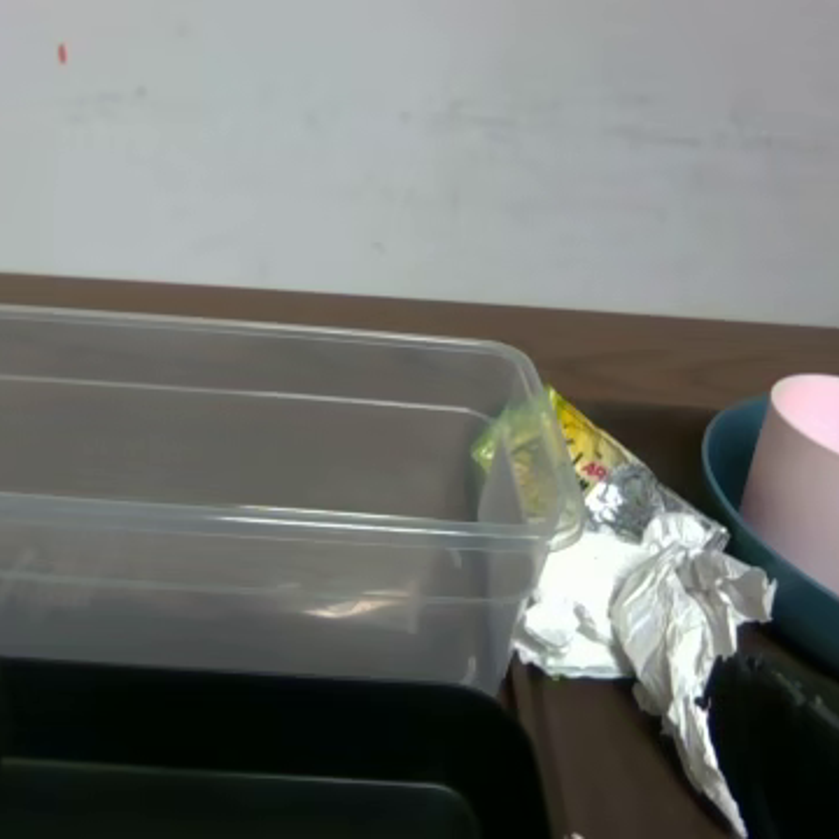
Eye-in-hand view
Identify whether the white tissue at (639, 609) is left or right of the gripper in the image.
=> right
300 millimetres forward along the gripper axis — would that still leave it short of the white tissue at (639, 609)? Return a boolean.
=> false
